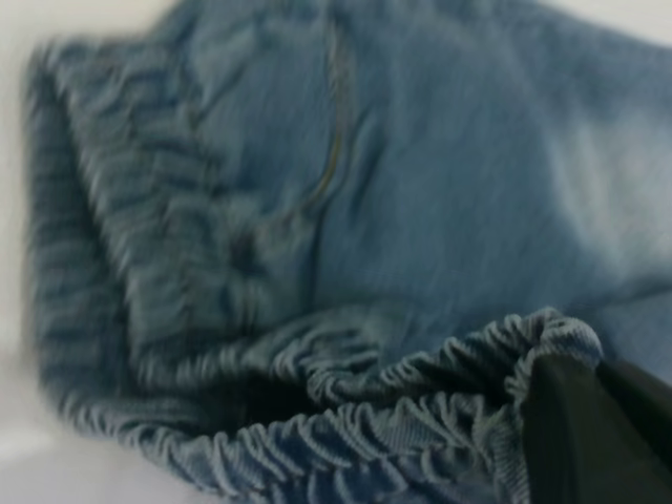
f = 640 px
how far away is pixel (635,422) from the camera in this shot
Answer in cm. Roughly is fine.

~10 centimetres.

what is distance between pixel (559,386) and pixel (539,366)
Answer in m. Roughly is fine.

~0.01 metres.

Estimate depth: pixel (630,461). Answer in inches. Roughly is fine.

~4 inches.

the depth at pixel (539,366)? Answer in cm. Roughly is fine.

~12 centimetres.

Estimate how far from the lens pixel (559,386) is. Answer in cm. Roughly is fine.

~11 centimetres.

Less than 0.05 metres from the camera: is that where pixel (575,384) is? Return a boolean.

False

